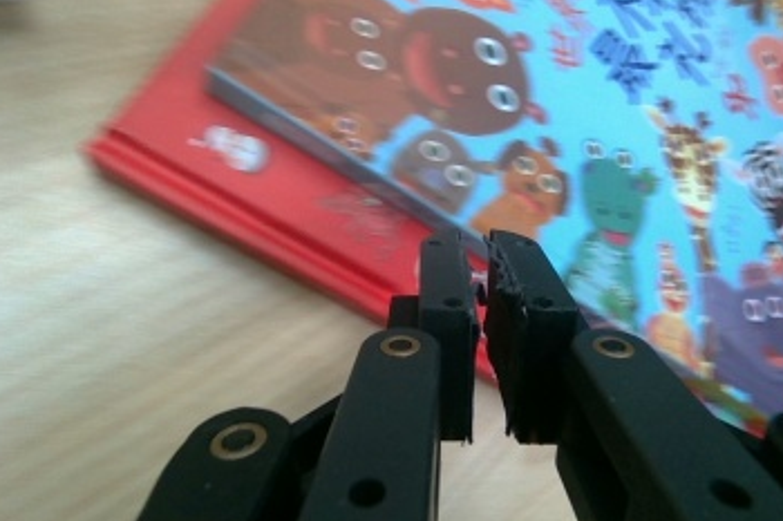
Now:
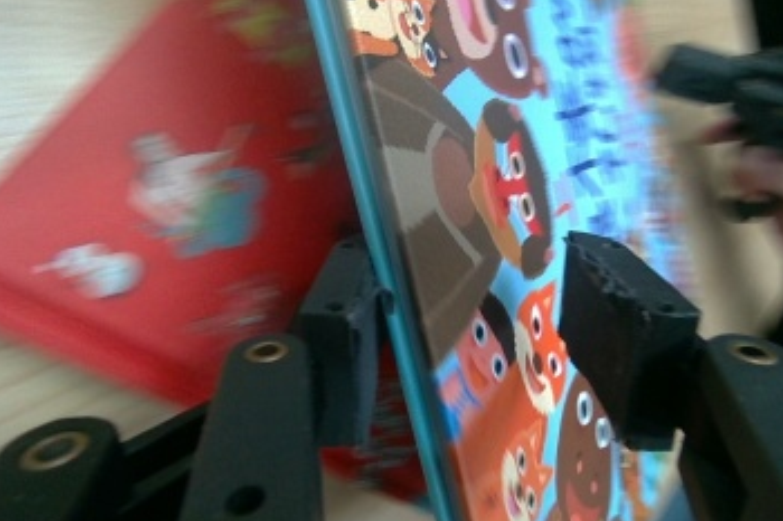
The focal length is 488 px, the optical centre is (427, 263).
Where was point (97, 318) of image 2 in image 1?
[237, 190]
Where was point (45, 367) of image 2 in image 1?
[199, 246]
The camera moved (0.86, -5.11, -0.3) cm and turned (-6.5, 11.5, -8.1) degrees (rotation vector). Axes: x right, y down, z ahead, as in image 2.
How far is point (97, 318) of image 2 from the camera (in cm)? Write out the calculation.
Same point in image 1: (237, 190)
Lens distortion: small
With the camera's turn undone = (237, 190) rotated by (6.5, -11.5, 8.1) degrees = (124, 83)
Parallax in y = 83 - 318 = -235 px
Pixels from centre = 83 - 263 = -180 px
Depth = (focal length * move down - pixels from centre * move ahead) / parallax = (488 * (-5.11) - (-180) * (-0.3)) / (-235) = (-2493.68 - 54) / (-235) = -2547.68 / (-235) = 10.8 cm
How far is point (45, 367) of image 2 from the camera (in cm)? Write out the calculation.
Same point in image 1: (199, 246)
Lens distortion: small
With the camera's turn undone = (199, 246) rotated by (6.5, -11.5, 8.1) degrees = (71, 140)
Parallax in y = 140 - 367 = -227 px
Pixels from centre = 140 - 263 = -123 px
Depth = (focal length * move down - pixels from centre * move ahead) / parallax = (488 * (-5.11) - (-123) * (-0.3)) / (-227) = (-2493.68 - 36.9) / (-227) = -2530.58 / (-227) = 11.1 cm
